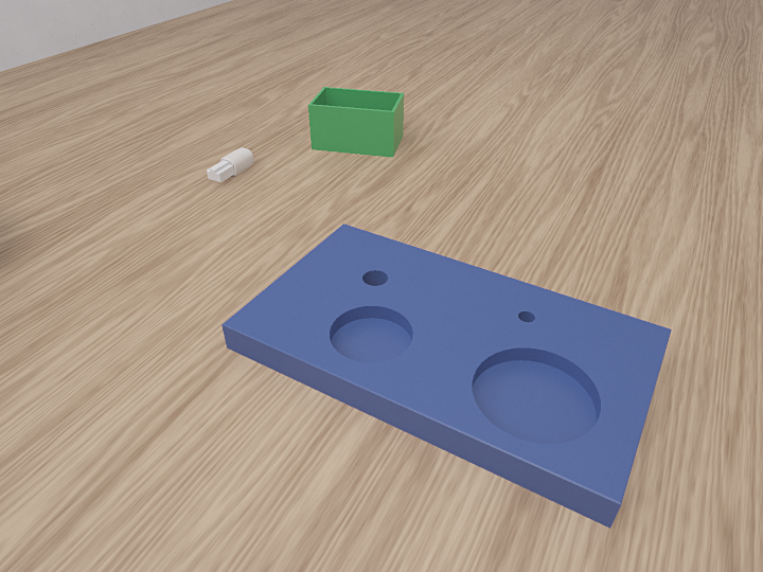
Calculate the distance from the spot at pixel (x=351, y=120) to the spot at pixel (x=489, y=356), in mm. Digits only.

247

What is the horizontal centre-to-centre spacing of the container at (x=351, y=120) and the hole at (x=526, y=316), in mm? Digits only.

246

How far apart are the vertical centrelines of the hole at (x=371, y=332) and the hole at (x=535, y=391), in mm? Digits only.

76

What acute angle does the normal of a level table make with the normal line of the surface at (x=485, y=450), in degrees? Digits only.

89

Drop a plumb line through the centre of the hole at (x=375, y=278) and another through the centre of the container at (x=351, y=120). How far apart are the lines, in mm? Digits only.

200

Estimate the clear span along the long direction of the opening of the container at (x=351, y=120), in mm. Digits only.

61

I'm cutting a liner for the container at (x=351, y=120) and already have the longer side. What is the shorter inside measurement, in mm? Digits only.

36

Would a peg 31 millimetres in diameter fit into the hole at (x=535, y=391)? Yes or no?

yes

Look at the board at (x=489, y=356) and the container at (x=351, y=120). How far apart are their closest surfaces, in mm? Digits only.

124

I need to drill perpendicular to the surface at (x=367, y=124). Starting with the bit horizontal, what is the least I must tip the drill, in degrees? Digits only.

0

